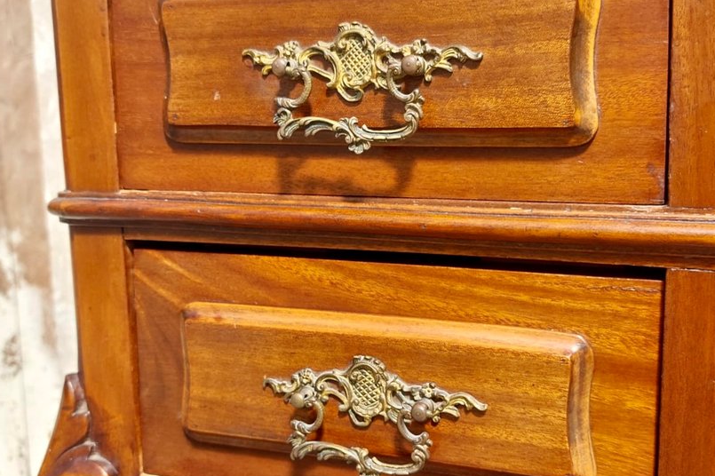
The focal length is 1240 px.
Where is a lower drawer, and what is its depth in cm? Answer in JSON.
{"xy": [408, 389], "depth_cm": 66.5}
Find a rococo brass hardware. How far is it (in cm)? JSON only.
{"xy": [353, 78], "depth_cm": 65.5}
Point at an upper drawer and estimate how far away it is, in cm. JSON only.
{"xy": [400, 54], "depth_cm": 64.5}
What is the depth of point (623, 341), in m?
0.638
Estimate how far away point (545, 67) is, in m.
0.621
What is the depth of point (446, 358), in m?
0.664
